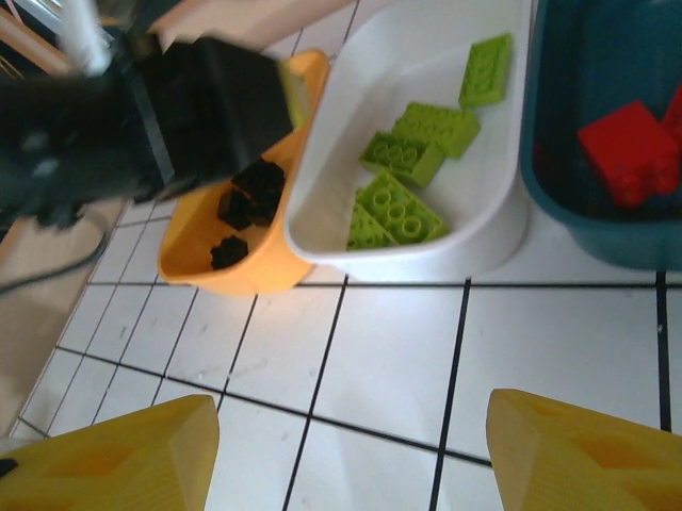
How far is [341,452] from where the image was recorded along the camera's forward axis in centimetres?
26.8

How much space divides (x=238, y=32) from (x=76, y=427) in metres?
0.585

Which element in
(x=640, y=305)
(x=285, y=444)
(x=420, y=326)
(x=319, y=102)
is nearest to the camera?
(x=640, y=305)

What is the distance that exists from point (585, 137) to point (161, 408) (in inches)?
9.55

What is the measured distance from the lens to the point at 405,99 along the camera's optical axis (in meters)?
0.382

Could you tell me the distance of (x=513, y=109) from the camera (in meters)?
0.225

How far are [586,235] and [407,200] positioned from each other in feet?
0.426

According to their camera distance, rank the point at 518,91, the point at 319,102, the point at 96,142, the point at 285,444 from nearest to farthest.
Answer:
the point at 96,142, the point at 518,91, the point at 285,444, the point at 319,102

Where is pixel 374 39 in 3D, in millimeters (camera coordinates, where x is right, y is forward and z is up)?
(30, 371, 195)

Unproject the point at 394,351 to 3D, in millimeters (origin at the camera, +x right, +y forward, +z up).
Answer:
(36, 278, -61)

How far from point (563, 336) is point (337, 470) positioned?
15.7 centimetres

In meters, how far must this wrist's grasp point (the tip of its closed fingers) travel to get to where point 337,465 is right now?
0.197

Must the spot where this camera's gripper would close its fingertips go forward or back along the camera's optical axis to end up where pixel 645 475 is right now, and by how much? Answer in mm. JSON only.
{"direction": "back", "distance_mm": 36}

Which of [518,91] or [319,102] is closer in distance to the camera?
[518,91]

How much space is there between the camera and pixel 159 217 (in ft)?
1.954

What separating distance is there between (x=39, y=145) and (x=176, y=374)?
0.304m

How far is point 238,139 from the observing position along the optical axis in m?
0.188

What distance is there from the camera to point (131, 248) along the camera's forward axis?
60.5 centimetres

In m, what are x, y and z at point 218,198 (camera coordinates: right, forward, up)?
(-0.131, 0.454, 0.066)

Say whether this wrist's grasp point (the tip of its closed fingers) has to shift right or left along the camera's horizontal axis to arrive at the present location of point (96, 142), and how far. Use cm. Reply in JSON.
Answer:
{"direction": "left", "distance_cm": 9.7}

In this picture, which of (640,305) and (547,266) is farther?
(547,266)

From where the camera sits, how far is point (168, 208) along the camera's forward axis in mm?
592

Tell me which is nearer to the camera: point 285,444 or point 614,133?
point 614,133

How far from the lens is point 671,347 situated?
193mm

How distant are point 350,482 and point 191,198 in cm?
30.7

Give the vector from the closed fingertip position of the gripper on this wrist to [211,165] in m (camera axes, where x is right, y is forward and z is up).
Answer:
(-0.059, 0.094, 0.076)

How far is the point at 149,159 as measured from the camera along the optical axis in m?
0.177
